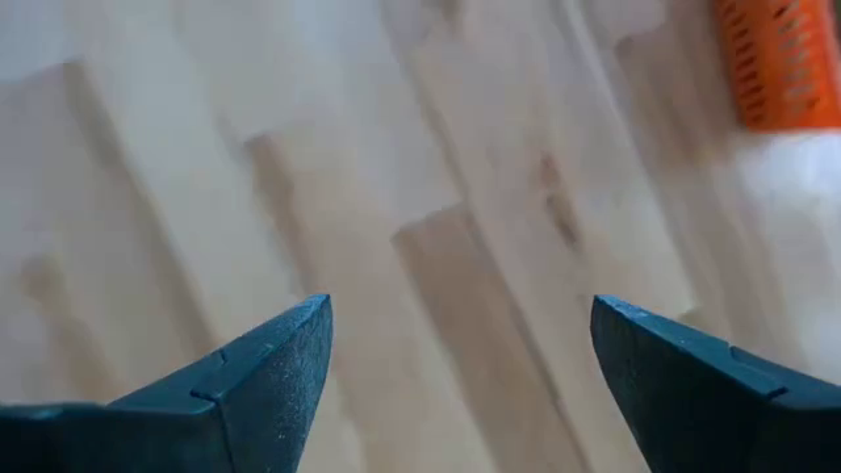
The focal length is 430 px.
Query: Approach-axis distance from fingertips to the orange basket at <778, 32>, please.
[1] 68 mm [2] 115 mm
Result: 2
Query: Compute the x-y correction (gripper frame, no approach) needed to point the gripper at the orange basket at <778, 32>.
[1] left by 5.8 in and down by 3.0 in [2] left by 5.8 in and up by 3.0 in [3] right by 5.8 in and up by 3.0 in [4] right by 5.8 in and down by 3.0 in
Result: 3
